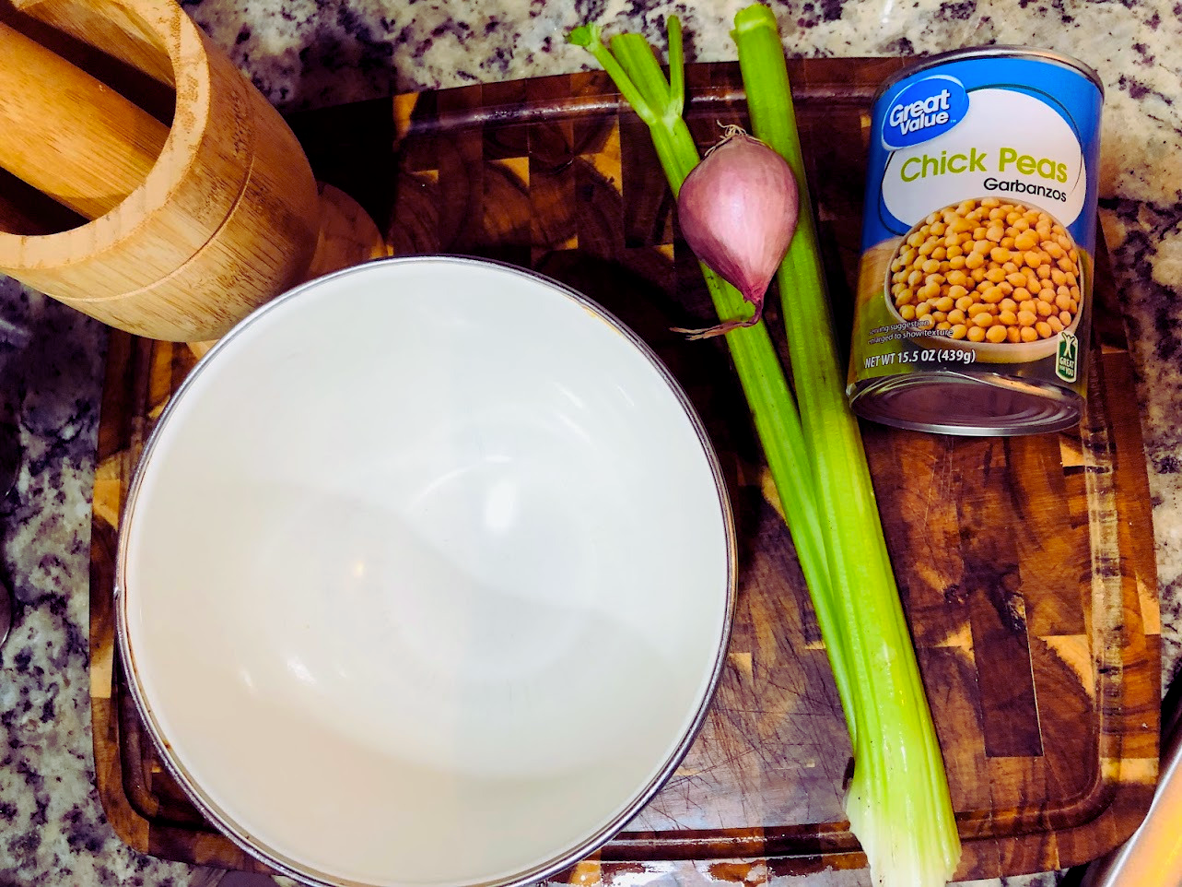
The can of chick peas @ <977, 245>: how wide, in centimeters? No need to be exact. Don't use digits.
Seven centimetres
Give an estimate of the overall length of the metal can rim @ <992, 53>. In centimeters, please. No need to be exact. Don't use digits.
Seven centimetres
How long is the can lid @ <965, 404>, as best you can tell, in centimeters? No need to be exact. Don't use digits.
Eight centimetres
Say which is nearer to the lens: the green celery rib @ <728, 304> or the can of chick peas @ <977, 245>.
The can of chick peas
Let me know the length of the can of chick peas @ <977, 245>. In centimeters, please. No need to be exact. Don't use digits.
Twelve centimetres
